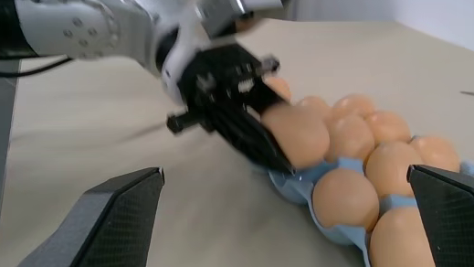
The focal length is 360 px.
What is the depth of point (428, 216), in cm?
9.3
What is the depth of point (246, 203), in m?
0.272
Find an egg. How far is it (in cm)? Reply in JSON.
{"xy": [344, 199], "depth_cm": 22.9}
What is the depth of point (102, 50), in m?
0.284
